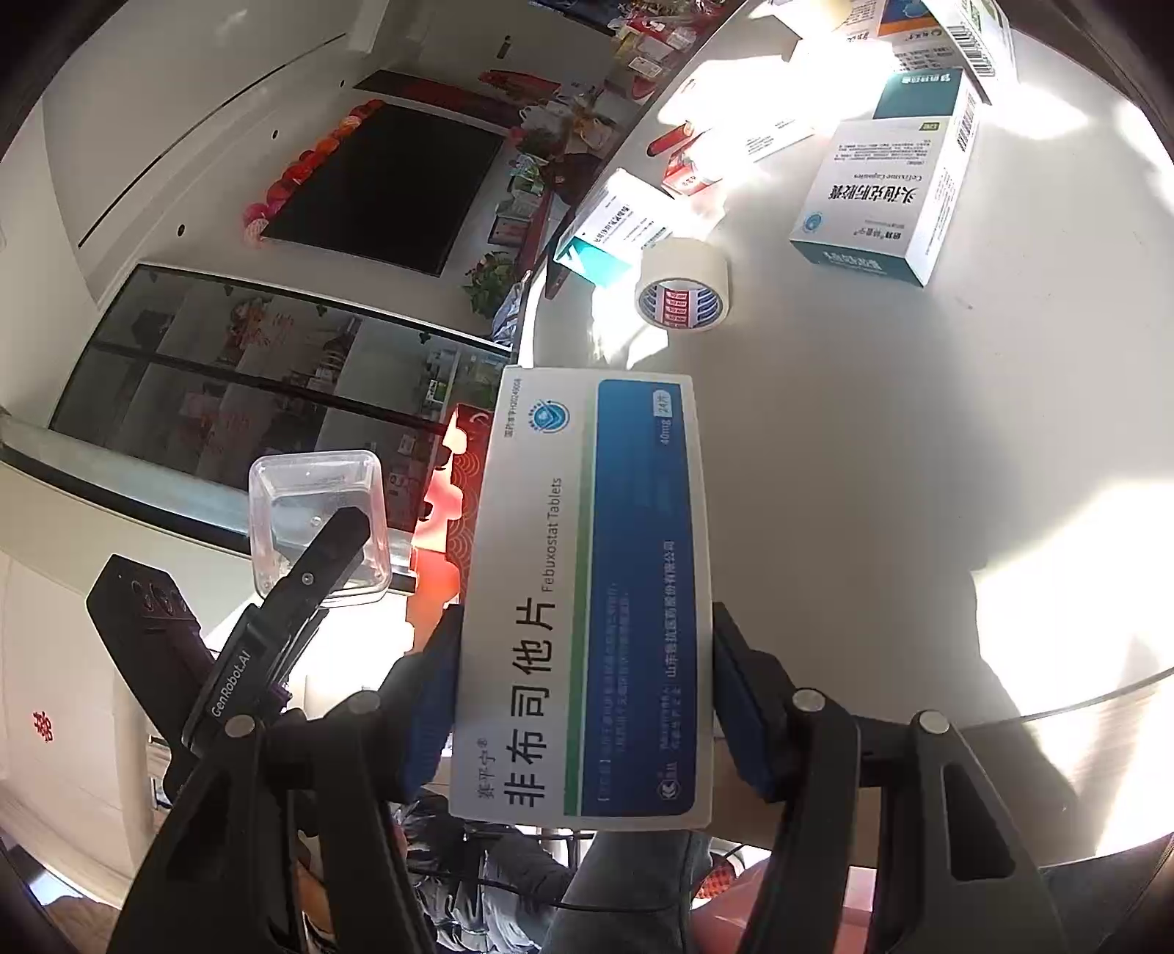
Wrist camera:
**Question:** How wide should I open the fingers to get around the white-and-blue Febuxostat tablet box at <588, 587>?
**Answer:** About 6.2 cm, judging by the image.

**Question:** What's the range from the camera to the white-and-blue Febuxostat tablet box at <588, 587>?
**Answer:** Approximately 10.9 cm.

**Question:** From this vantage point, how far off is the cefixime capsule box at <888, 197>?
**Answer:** 11.7 cm from the camera.

